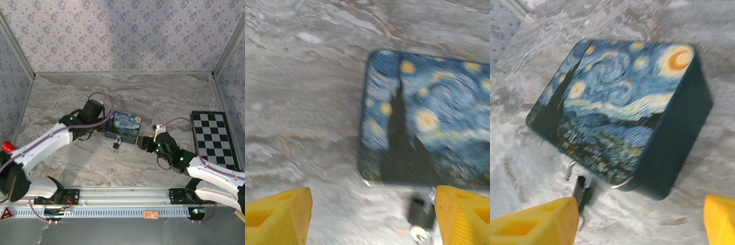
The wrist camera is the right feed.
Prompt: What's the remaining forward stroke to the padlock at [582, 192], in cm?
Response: 11.6 cm

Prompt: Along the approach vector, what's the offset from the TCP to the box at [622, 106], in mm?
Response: 96 mm

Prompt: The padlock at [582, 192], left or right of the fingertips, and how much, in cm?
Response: 6.6 cm to the left

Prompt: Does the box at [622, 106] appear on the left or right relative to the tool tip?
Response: Left

